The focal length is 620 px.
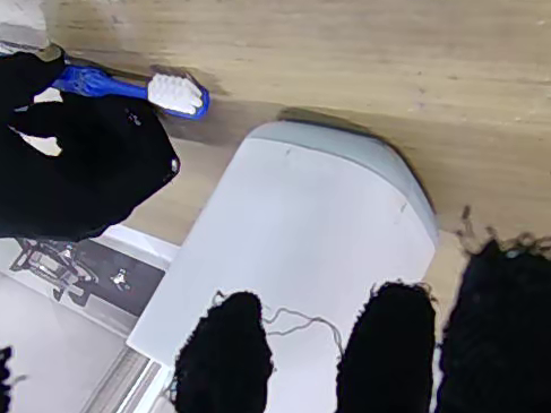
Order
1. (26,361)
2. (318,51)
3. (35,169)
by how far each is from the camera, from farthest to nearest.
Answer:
(26,361), (35,169), (318,51)

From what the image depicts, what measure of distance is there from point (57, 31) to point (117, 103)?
45mm

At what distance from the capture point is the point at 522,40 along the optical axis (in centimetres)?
15.5

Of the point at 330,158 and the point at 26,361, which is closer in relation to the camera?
the point at 330,158

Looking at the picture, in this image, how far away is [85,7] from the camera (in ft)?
0.919

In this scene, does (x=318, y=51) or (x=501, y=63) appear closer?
(x=501, y=63)

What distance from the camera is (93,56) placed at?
0.334 m

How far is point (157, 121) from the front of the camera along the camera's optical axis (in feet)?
1.166

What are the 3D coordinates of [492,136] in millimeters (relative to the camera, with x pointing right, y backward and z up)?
(70, -201, 22)

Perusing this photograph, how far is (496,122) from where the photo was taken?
19.3 cm

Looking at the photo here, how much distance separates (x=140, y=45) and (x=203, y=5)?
73mm

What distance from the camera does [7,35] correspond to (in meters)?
0.381

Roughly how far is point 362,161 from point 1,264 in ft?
3.395

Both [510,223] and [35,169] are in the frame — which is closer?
[510,223]

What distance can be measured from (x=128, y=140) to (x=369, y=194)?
160 mm

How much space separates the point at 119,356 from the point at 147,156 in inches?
21.25

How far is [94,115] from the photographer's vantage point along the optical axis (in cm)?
35.0

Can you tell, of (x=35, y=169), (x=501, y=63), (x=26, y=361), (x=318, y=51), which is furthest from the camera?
(x=26, y=361)

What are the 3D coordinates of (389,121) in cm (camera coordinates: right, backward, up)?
(4.2, -23.0, 3.0)

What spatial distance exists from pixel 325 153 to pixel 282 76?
3.3cm

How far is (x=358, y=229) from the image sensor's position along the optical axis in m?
0.239

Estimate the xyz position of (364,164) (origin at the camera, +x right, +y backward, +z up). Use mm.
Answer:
(35, -241, 15)

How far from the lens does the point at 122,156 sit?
1.132 feet
